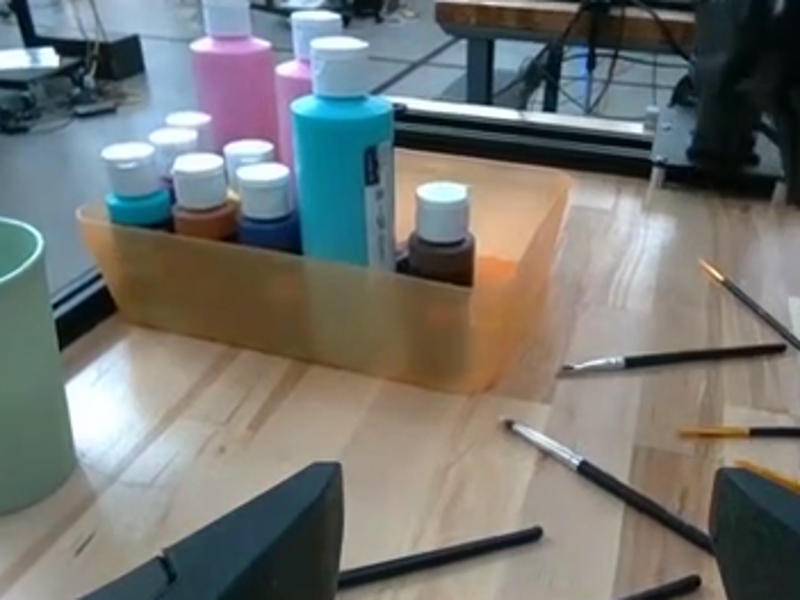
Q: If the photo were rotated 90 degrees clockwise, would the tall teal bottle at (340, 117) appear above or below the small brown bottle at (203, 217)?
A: Below.
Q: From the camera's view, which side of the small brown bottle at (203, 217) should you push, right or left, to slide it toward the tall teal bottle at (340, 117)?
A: Left.
